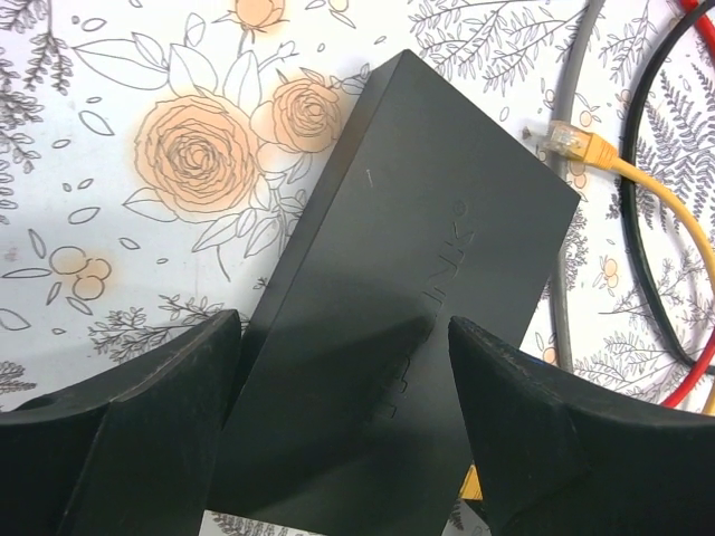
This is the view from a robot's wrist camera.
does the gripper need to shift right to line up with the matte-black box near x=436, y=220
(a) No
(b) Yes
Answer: (b) Yes
